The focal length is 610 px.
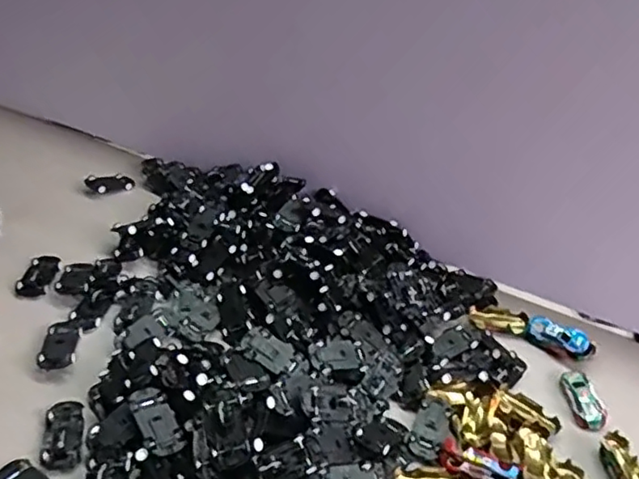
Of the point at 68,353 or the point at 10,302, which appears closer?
the point at 68,353

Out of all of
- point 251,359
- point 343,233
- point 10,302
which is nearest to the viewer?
point 251,359

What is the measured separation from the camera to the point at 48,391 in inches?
21.07

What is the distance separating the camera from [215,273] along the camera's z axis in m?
0.663

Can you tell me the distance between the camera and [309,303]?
65.2 cm

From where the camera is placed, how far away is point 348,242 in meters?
0.683

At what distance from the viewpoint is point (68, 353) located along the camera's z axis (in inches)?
22.04

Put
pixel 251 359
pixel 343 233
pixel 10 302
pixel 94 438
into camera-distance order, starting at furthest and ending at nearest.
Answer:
pixel 343 233 → pixel 10 302 → pixel 251 359 → pixel 94 438

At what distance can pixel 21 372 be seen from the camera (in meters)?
0.548

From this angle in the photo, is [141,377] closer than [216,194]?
Yes

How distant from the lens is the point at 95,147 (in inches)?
33.21

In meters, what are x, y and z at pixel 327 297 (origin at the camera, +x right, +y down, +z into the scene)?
(0.009, 0.058, 0.607)

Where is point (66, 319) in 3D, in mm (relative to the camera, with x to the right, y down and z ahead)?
(-253, 80, 608)

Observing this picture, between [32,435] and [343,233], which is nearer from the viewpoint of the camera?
[32,435]

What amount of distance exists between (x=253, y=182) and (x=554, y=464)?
1.427 feet

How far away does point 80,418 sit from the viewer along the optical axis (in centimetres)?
52.2

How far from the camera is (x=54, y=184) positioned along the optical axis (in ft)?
2.553

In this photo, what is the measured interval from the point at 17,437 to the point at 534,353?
501 mm

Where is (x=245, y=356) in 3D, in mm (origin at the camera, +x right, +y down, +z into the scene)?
(-67, 106, 548)

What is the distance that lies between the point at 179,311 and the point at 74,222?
0.673 ft

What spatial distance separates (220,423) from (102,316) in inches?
8.25

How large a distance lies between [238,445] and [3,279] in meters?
0.331

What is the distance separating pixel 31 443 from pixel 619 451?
1.669 ft
